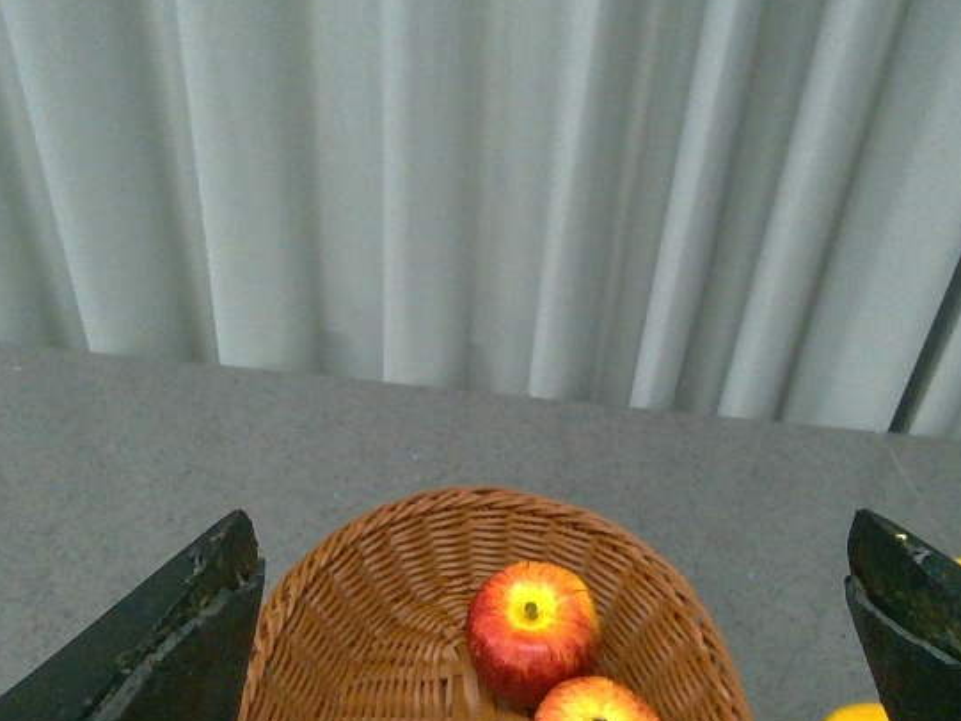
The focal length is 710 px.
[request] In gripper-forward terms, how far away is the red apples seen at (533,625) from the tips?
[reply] 16.5 cm.
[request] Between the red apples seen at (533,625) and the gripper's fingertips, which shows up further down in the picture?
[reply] The red apples seen at (533,625).
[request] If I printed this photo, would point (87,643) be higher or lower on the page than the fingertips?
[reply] Lower.
